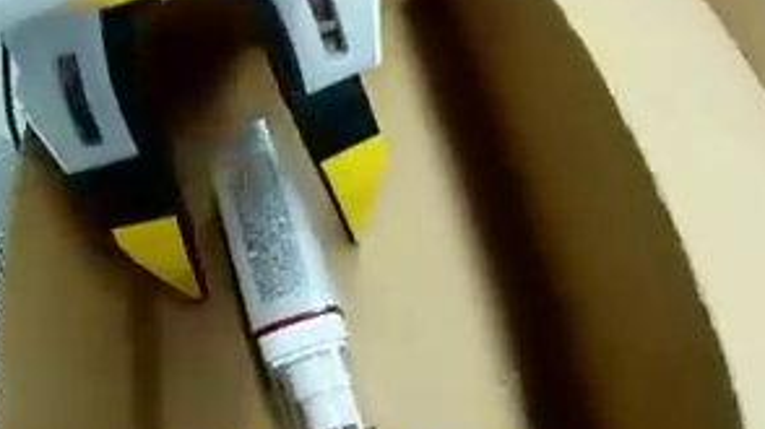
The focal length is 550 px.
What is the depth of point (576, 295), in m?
0.150
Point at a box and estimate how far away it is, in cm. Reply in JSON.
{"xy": [638, 276], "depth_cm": 11.4}
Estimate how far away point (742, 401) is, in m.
0.077
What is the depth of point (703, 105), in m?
0.138
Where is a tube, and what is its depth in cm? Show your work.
Location: (297, 323)
Edge pixels: (242, 301), (329, 273)
Apparent span = sqrt((329 - 242)**2 + (301 - 273)**2) = 91 px
True span ~ 2.9 cm
Distance from the camera = focal length * true span / apparent span = 550 * 2.9 / 91 = 17.5 cm
